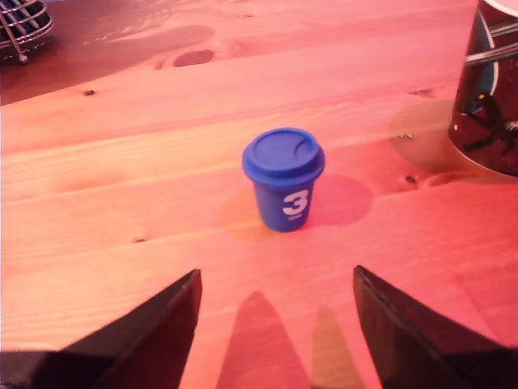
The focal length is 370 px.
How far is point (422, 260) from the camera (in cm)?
16.1
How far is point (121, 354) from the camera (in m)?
0.079
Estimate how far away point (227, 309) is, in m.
0.149
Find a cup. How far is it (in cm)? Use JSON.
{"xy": [285, 160], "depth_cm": 15.0}
